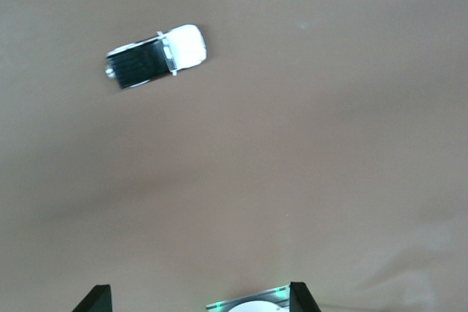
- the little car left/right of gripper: left
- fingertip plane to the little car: 259 mm
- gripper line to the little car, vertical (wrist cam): 200 mm up
